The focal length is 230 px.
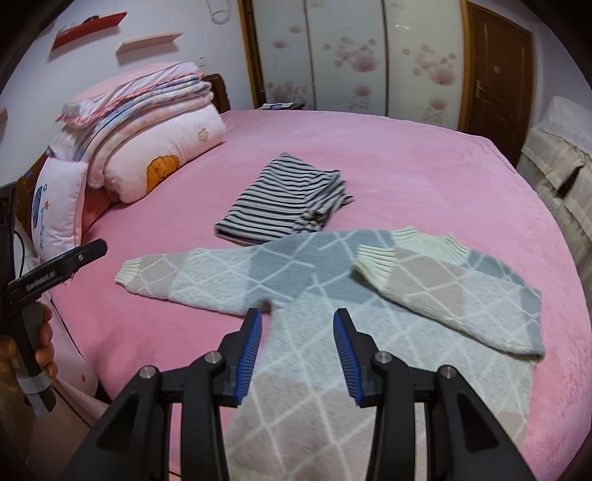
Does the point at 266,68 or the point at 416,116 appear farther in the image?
the point at 266,68

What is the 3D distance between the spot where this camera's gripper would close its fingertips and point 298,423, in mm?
193

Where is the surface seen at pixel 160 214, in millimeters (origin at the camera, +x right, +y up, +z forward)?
(-417, 126, 593)

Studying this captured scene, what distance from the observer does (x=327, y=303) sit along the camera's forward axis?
33.3cm

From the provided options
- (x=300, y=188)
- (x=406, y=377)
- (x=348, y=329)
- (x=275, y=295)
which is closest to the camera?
(x=406, y=377)

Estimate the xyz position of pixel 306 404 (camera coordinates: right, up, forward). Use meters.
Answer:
(0.011, -0.186, 0.238)

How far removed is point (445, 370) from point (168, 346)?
374 mm

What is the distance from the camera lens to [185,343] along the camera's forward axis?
30.9 centimetres

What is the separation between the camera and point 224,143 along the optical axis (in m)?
1.023

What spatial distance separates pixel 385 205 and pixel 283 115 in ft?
3.967

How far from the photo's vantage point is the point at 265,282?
14.89 inches

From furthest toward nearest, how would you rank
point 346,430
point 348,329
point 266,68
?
point 266,68
point 346,430
point 348,329

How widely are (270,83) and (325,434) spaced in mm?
2682

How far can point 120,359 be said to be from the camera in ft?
0.934

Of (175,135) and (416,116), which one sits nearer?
(175,135)

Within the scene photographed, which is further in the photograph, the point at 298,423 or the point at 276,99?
the point at 276,99

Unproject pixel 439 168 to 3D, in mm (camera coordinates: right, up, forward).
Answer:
(504, 310, 650)

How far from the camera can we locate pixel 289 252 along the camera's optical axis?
40.2 cm

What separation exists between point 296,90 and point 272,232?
85.61 inches

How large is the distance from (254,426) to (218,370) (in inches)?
8.88

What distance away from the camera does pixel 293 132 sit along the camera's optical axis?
102.9 cm

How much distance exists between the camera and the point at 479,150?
795 millimetres

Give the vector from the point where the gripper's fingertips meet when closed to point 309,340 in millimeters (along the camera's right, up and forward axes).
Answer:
(16, -81, 169)

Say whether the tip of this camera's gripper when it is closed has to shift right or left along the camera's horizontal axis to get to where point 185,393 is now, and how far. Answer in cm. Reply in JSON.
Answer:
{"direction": "left", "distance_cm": 3.9}

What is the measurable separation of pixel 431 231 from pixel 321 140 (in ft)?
2.225

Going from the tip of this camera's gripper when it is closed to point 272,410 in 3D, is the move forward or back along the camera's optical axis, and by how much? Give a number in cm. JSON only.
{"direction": "forward", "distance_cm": 10.6}

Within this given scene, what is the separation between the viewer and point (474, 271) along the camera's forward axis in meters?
0.330
